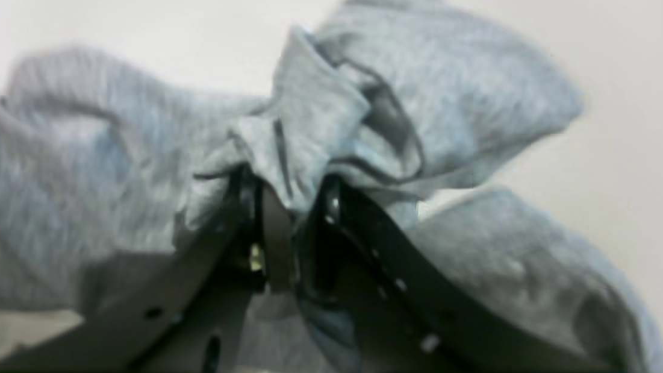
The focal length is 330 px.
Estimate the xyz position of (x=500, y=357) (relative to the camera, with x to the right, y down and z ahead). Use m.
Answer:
(0.025, 0.025, 0.049)

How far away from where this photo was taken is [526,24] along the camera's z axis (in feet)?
0.966

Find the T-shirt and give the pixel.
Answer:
[445,100]

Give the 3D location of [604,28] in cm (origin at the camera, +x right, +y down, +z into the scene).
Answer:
(24.6, -14.2, 30.8)

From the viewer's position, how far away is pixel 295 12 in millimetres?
249

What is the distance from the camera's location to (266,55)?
0.781 feet

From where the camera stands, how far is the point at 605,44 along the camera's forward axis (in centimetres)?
30.5

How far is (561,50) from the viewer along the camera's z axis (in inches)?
11.61

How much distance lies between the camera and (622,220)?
0.902ft

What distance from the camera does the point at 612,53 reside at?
0.304 m

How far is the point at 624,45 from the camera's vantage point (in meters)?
0.308
